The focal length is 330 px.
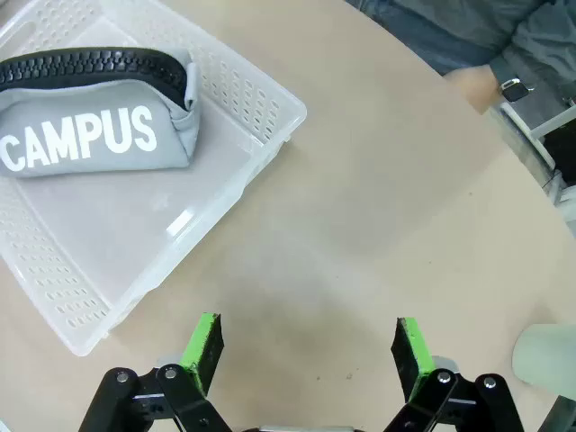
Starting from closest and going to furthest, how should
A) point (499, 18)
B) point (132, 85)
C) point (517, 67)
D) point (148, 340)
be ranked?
1. point (132, 85)
2. point (148, 340)
3. point (499, 18)
4. point (517, 67)

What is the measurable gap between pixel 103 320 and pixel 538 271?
412 mm

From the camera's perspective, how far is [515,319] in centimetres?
27.6

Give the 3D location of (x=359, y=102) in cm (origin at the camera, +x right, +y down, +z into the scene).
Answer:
(6.7, -11.5, 29.0)

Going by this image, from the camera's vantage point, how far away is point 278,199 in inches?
10.44

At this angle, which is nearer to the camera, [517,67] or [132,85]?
[132,85]

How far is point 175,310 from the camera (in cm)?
24.0

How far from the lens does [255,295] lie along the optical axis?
250mm

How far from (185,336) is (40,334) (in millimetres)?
143

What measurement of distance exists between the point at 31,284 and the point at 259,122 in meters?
0.202

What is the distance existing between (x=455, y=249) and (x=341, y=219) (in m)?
0.117

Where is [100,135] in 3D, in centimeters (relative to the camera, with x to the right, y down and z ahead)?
(-13.9, -6.5, 20.7)

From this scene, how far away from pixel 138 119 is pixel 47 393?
258 millimetres

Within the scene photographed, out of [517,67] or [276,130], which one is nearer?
[276,130]

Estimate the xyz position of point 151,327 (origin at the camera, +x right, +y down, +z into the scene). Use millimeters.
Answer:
(-110, 83, 235)

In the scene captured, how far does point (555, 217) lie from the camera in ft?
1.001

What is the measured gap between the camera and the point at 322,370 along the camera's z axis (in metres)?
0.246

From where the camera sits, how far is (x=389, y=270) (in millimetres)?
267

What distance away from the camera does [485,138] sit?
30.6 centimetres

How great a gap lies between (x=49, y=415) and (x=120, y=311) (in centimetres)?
17.8

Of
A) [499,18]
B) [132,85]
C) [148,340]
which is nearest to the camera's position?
[132,85]

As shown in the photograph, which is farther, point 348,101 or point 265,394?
point 348,101

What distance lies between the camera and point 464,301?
10.68 inches
